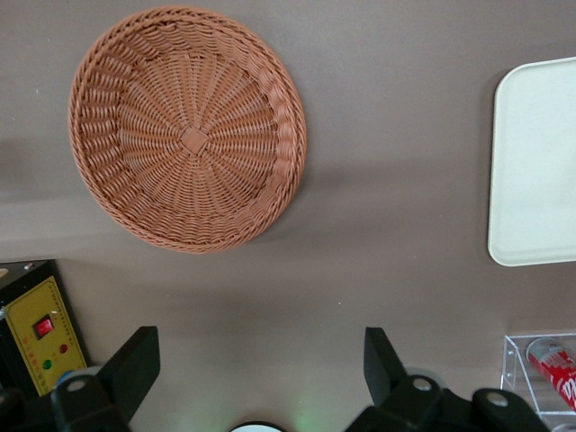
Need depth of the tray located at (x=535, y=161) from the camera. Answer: ~45.1 cm
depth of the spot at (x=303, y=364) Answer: ~58.7 cm
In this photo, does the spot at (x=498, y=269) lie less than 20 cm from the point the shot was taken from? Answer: no
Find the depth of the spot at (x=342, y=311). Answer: ~54.8 cm
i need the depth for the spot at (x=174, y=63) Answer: ~43.5 cm
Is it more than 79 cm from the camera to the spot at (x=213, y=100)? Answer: no
